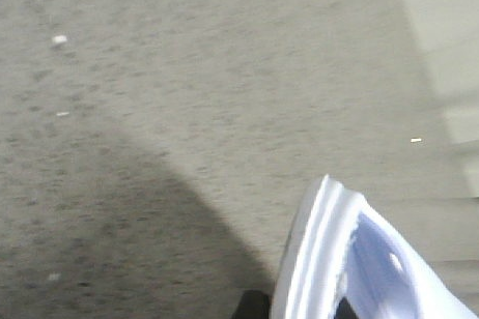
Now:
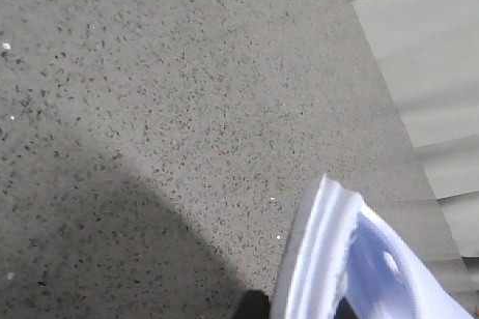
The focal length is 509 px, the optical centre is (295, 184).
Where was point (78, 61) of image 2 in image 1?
[128, 55]
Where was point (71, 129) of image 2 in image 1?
[119, 126]
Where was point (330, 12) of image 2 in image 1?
[380, 2]
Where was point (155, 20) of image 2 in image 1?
[205, 11]
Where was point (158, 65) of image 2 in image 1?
[206, 59]
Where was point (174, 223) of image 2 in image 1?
[215, 222]
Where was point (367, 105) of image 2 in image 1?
[411, 99]
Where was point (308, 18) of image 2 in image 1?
[358, 8]
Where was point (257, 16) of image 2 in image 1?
[307, 6]
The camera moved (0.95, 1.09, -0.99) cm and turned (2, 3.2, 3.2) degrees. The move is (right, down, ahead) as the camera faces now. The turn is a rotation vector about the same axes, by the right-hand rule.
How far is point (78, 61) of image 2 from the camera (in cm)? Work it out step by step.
Same point in image 1: (128, 55)
Lens distortion: small
Without the rotation = (128, 55) rotated by (-2, -3.2, -3.2) degrees = (91, 82)
Disparity in y = 82 - 61 = 21 px
Pixels from centre = 82 - 184 = -102 px
Depth = (focal length * move down - pixels from centre * move ahead) / disparity = (509 * 1.09 - (-102) * (-0.99)) / 21 = (554.81 - 100.98) / 21 = 453.83 / 21 = 21.6 cm
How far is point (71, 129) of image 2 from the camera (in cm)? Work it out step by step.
Same point in image 1: (119, 126)
Lens distortion: small
Without the rotation = (119, 126) rotated by (-2, -3.2, -3.2) degrees = (85, 154)
Disparity in y = 154 - 129 = 25 px
Pixels from centre = 154 - 184 = -30 px
Depth = (focal length * move down - pixels from centre * move ahead) / disparity = (509 * 1.09 - (-30) * (-0.99)) / 25 = (554.81 - 29.7) / 25 = 525.11 / 25 = 21.0 cm
